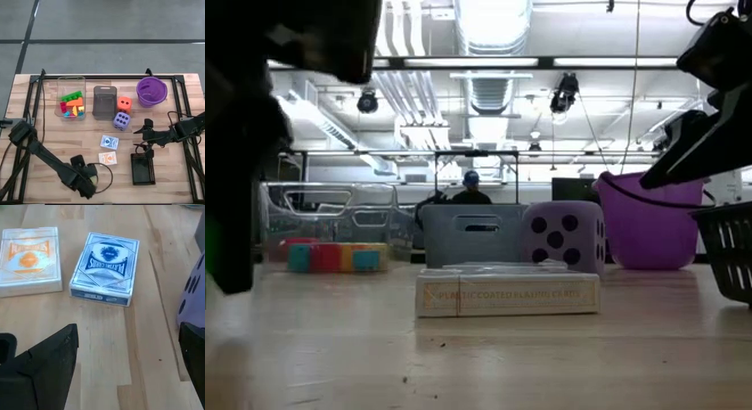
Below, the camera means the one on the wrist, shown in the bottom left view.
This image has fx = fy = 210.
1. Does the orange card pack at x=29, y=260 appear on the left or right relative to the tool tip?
Left
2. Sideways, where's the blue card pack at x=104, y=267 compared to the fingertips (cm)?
Left 2.1 centimeters
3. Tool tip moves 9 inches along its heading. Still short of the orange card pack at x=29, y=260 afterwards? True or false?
False
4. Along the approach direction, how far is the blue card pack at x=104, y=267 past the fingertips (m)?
Approximately 0.133 meters
